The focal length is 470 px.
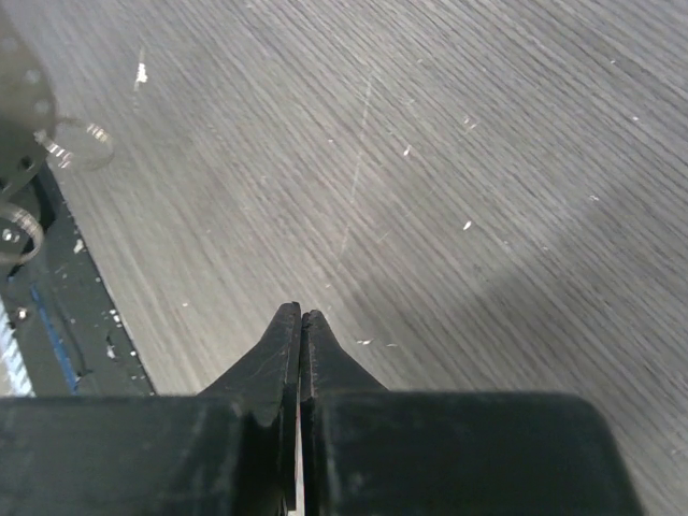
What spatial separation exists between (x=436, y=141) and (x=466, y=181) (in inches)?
0.70

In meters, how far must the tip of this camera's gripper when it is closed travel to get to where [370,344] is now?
0.04

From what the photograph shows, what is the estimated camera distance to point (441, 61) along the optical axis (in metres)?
0.16

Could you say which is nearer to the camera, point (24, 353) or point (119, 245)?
point (119, 245)

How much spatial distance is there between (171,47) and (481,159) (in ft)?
0.57

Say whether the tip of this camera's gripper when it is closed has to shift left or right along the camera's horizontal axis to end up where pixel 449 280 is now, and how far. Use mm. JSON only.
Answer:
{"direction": "right", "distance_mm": 49}

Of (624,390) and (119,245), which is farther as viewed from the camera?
(119,245)

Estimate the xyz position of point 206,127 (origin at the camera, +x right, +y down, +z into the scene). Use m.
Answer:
(-0.066, -0.063, 0.219)

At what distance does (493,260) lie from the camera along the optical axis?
0.15 meters

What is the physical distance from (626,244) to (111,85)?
0.873 feet

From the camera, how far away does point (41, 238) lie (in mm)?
294

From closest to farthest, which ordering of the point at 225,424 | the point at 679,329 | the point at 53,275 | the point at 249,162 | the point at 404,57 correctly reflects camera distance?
the point at 225,424 < the point at 679,329 < the point at 404,57 < the point at 249,162 < the point at 53,275

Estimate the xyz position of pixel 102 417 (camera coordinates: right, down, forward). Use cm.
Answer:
(-1.8, 1.2, 3.2)

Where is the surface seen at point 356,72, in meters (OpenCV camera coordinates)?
(0.004, -0.071, 0.179)

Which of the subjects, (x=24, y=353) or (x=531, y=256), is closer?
(x=531, y=256)

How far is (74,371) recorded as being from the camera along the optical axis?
0.27 metres

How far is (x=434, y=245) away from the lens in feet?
0.53

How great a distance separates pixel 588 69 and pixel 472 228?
5.6cm

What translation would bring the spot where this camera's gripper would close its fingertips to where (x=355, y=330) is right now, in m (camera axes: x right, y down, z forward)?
(0.018, 0.008, 0.028)

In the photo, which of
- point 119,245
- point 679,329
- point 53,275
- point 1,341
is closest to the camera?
point 679,329

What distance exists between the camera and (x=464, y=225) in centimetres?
15.7

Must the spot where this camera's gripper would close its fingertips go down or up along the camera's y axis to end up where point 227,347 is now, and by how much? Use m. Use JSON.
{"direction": "down", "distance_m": 0.021}

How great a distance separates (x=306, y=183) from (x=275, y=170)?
18 mm

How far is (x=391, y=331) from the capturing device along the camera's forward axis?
6.66 inches

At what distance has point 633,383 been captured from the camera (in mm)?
133

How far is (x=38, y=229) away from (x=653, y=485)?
1.111 feet

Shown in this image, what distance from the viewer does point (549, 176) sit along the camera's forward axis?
0.14 meters
